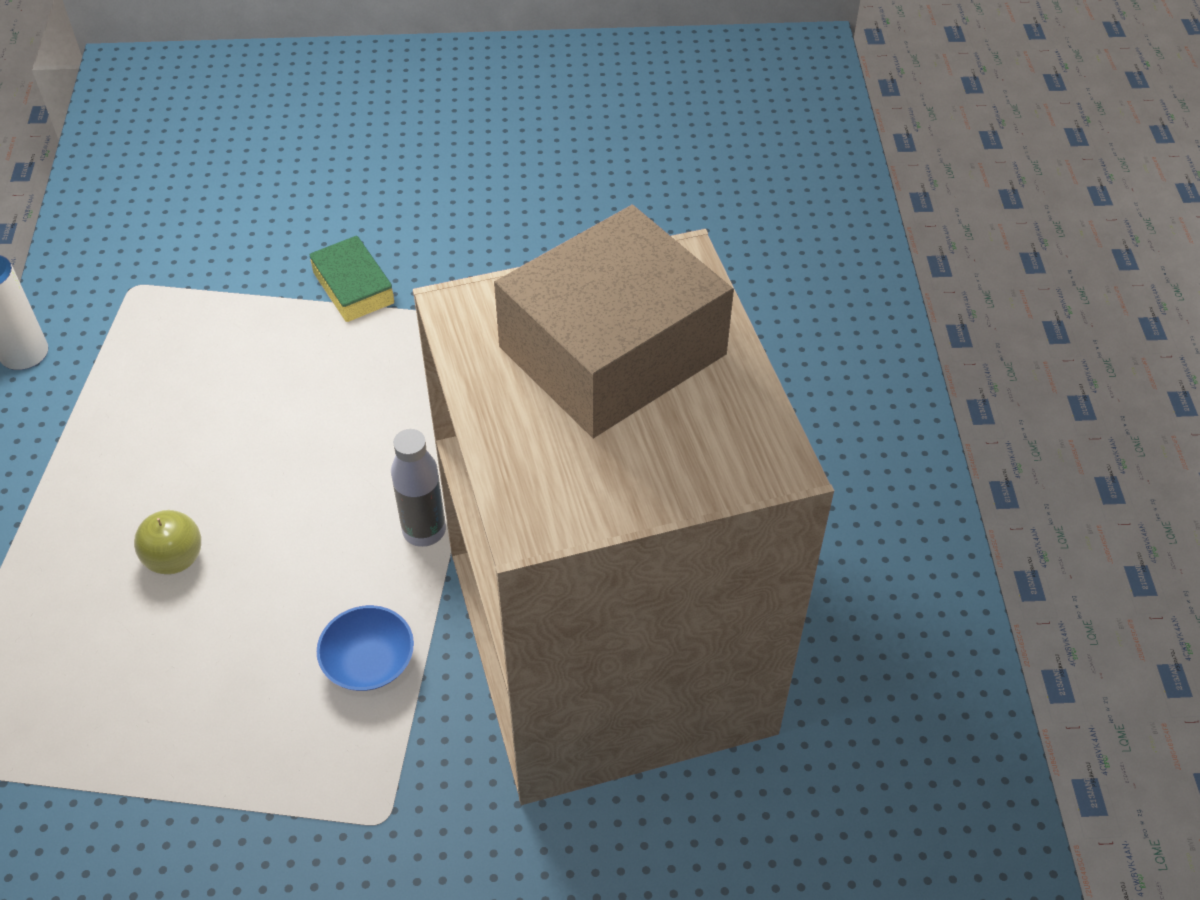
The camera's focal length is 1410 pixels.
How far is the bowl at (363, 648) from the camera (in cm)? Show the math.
Real size ≈ 8.7 cm
Endpoints: (332, 680), (398, 614)
Size in the image = √((398 − 332)² + (680 − 614)²) = 93 px
Distance = focal length × real size / size in the image = 1410 × 8.7 / 93 = 131.9 cm
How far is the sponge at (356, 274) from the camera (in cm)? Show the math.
Real size ≈ 6.8 cm
Endpoints: (327, 294), (375, 262)
Size in the image = √((375 − 327)² + (294 − 262)²) = 58 px
Distance = focal length × real size / size in the image = 1410 × 6.8 / 58 = 165.3 cm
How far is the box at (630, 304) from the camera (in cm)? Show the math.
Real size ≈ 15.3 cm
Endpoints: (525, 371), (700, 261)
Size in the image = √((700 − 525)² + (371 − 261)²) = 207 px
Distance = focal length × real size / size in the image = 1410 × 15.3 / 207 = 104.2 cm
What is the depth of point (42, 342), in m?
1.561
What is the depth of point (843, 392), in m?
1.548
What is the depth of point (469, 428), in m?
1.030
